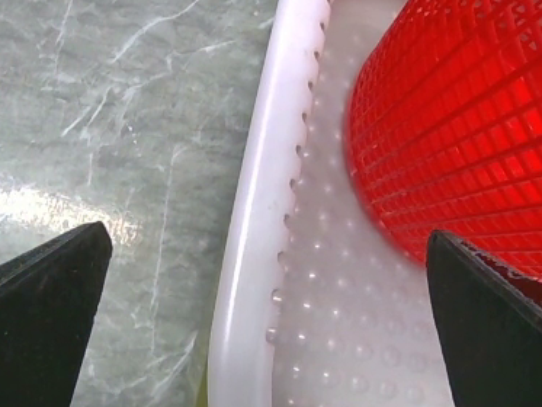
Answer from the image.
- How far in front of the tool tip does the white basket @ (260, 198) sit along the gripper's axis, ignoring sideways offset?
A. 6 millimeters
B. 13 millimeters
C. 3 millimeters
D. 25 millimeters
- D. 25 millimeters
